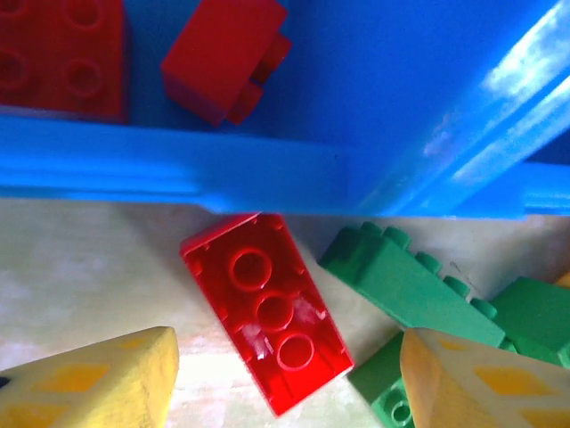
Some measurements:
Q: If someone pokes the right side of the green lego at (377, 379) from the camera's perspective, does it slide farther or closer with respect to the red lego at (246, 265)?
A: closer
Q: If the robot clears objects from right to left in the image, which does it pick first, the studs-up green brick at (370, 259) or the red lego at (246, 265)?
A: the studs-up green brick
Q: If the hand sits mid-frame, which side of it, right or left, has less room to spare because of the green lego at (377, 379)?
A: right
